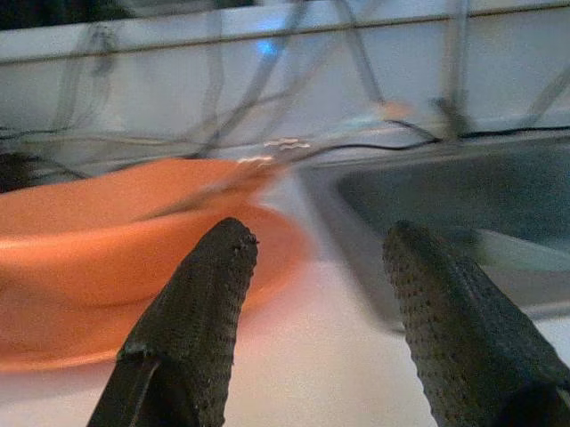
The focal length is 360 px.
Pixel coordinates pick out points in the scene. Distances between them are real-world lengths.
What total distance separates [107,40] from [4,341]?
48.8 cm

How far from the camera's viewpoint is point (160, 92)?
568 mm

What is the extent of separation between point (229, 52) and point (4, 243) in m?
0.497

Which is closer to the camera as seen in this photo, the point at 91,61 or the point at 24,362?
the point at 24,362

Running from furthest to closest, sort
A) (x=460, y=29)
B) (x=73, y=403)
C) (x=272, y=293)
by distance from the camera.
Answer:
(x=460, y=29), (x=272, y=293), (x=73, y=403)

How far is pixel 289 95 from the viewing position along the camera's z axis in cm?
57.5

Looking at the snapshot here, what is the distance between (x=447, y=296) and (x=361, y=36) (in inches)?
23.22

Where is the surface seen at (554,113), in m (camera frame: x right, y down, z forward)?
(0.484, -0.184, 0.642)

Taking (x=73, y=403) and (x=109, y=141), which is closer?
(x=73, y=403)

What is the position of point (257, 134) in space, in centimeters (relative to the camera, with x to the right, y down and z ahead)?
(-4.9, -13.4, 60.2)

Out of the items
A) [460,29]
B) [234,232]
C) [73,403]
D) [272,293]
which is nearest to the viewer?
[234,232]

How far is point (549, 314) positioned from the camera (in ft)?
0.540

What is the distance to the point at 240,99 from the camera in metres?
0.579

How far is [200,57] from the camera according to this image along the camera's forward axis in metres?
0.556

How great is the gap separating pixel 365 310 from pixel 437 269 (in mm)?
116

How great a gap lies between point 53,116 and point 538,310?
662 millimetres

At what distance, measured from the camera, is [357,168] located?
528 mm

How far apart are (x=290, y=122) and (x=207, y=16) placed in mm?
201

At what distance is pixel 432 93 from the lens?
0.614 m

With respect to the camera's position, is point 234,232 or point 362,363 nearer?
point 234,232

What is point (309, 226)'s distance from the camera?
1.027 ft

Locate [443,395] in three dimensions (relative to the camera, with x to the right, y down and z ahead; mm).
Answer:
(31, 36, 70)

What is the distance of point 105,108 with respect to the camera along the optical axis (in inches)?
22.38
